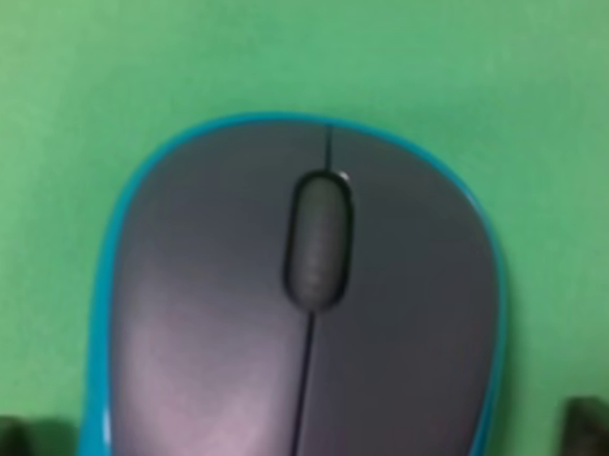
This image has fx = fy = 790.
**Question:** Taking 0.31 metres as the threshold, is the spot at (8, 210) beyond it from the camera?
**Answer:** nope

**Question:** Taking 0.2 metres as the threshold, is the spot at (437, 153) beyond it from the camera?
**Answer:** nope

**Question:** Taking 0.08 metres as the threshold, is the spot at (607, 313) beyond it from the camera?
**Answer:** yep

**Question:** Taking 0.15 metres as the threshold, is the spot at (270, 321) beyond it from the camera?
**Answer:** nope

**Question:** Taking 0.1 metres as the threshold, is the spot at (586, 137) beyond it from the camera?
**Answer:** yep

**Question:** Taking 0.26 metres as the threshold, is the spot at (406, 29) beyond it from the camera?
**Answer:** nope

